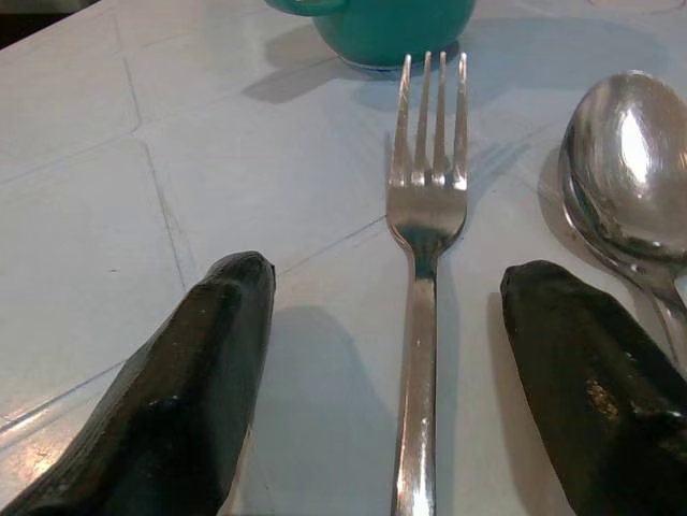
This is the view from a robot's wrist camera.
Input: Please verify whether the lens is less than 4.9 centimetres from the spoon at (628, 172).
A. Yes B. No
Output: B. No
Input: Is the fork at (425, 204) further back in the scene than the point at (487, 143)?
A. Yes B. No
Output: B. No
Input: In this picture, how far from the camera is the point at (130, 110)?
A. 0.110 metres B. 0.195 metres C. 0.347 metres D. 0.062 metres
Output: B. 0.195 metres
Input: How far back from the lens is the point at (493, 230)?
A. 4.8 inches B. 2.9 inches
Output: A. 4.8 inches
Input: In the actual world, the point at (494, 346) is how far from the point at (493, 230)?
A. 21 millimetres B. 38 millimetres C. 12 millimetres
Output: B. 38 millimetres
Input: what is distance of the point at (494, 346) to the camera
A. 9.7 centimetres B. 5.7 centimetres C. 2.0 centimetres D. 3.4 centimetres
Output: A. 9.7 centimetres
